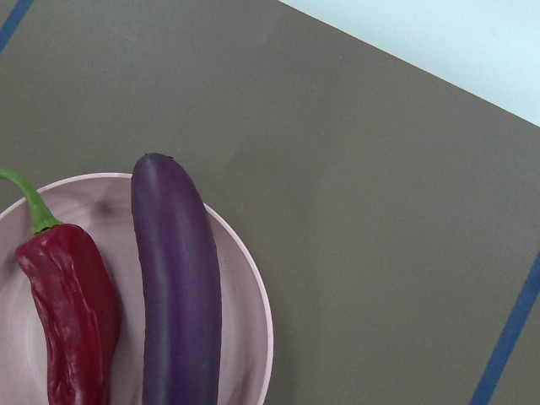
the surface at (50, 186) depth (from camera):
0.239 m
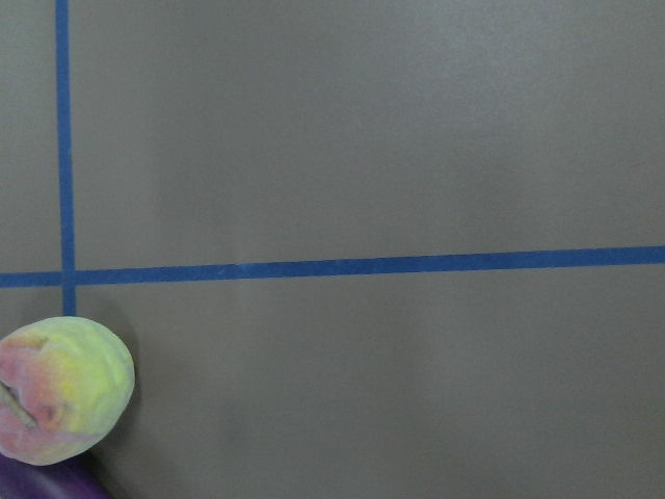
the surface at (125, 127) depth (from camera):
0.326 m
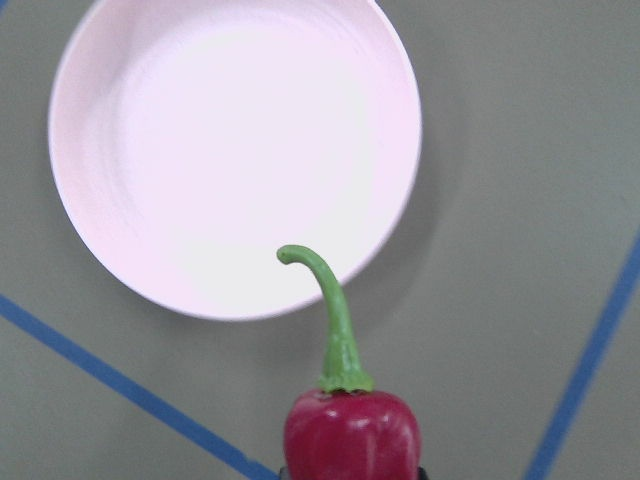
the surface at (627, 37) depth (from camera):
0.265 m
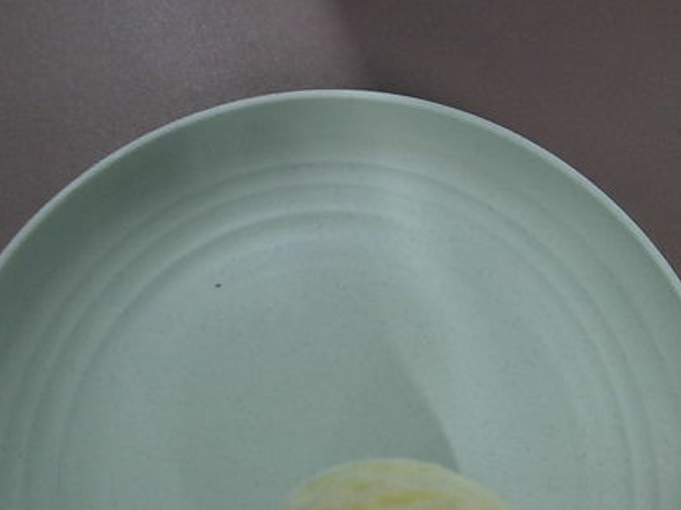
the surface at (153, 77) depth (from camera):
0.251 m
